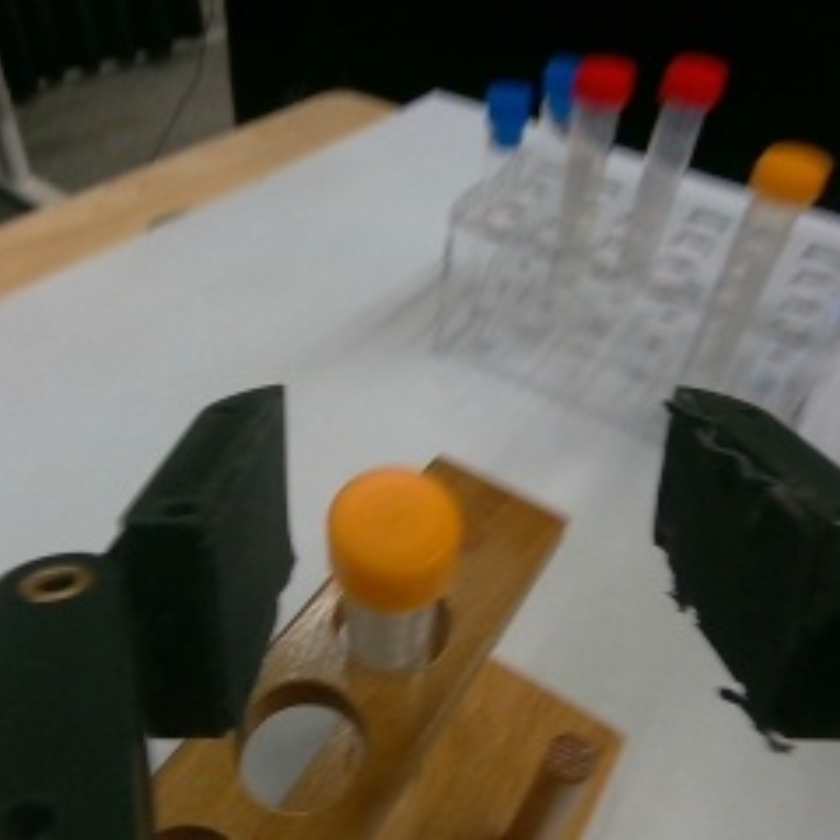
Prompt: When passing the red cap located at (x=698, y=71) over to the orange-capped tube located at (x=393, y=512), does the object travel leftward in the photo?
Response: Yes.

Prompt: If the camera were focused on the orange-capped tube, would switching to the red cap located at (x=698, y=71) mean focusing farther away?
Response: Yes.

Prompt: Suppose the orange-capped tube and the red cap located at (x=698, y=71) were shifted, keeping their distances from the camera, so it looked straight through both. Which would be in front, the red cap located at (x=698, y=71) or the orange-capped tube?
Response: The orange-capped tube.

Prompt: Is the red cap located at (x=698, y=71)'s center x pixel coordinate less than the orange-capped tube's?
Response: No.

